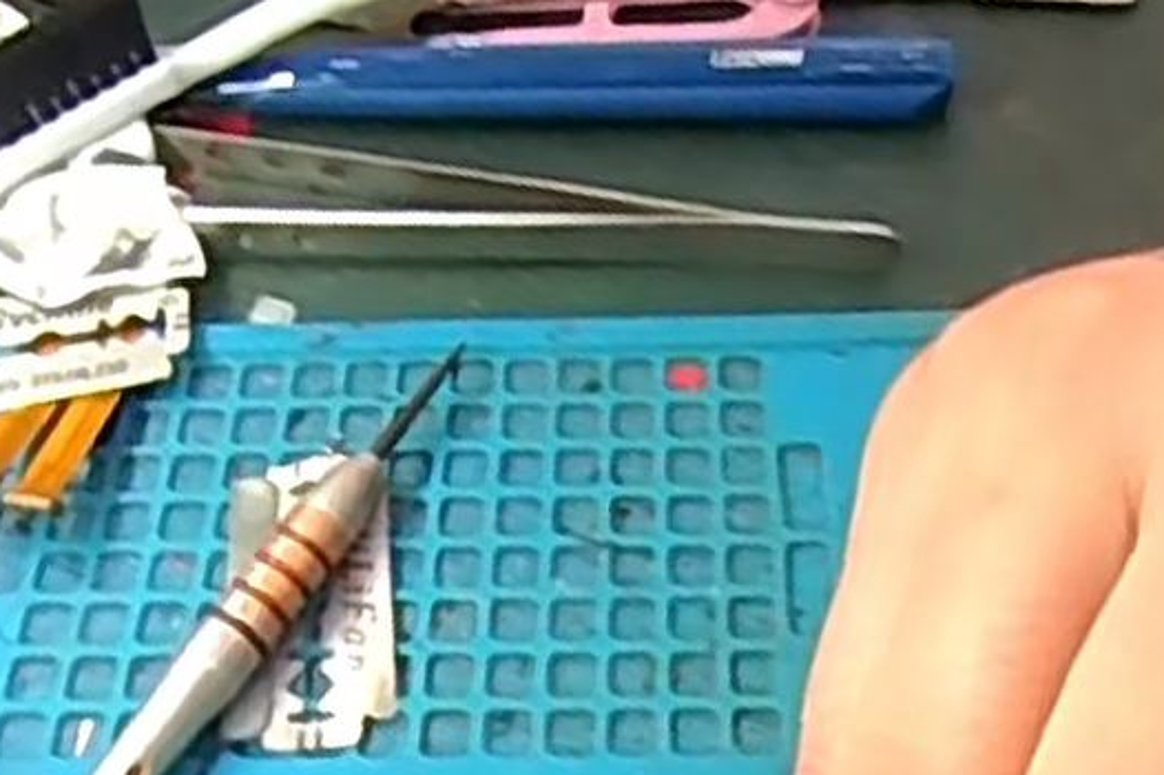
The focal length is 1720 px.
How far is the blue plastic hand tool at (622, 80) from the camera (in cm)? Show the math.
Edge pixels: (214, 85), (954, 80)
Physical size parallel to the image plane ≈ 12.5 cm
Apparent size = √((954 - 214)² + (85 - 80)²) = 740 px
Distance from the camera = focal length × physical size / apparent size = 1720 × 12.5 / 740 = 29.1 cm
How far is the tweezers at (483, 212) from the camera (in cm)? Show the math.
Edge pixels: (164, 163), (898, 257)
Physical size parallel to the image plane ≈ 11.7 cm
Apparent size = √((898 - 164)² + (257 - 163)²) = 740 px
Distance from the camera = focal length × physical size / apparent size = 1720 × 11.7 / 740 = 27.2 cm
